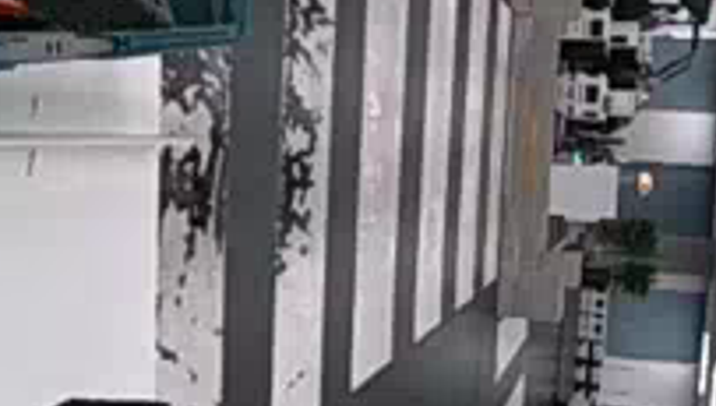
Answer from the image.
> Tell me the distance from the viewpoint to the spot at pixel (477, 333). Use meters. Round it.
5.8
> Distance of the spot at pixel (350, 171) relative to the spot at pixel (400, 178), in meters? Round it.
0.7
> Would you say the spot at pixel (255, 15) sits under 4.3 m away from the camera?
Yep
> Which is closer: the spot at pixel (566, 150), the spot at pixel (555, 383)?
spot at pixel (566, 150)
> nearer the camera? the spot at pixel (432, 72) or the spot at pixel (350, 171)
spot at pixel (350, 171)
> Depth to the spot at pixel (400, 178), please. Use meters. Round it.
3.8
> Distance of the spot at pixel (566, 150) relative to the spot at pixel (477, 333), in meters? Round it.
4.4
